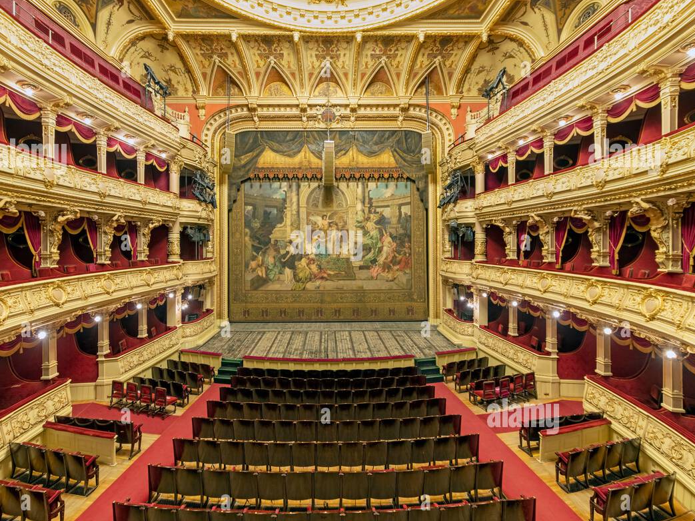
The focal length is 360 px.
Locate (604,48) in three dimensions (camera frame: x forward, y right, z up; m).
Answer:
(9.82, 6.54, 5.40)

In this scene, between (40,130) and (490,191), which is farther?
(490,191)

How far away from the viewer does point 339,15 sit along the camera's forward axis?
17.5 metres

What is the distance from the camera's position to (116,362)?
37.1ft

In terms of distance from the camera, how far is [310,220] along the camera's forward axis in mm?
20623

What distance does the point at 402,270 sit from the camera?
2080cm

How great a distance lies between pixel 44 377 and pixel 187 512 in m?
8.22

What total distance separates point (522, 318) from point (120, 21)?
21.2 m

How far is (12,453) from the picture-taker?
707 centimetres

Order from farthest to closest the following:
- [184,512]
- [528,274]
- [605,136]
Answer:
[528,274]
[605,136]
[184,512]

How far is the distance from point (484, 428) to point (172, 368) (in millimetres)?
11104

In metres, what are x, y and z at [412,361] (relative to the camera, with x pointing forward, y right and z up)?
(14.36, 2.58, -4.10)

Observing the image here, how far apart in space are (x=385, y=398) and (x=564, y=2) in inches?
645

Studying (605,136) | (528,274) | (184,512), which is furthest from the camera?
(528,274)

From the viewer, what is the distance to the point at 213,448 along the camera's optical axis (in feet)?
23.6

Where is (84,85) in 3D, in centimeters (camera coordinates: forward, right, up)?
(1047, -793, 525)

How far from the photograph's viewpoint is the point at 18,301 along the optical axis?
761cm

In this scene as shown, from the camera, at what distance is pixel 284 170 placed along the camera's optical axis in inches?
791

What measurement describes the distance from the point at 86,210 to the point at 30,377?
211 inches

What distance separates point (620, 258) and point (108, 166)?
17.8 m

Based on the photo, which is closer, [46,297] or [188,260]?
[46,297]

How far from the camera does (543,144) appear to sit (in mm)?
13155

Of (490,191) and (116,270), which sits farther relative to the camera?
(490,191)
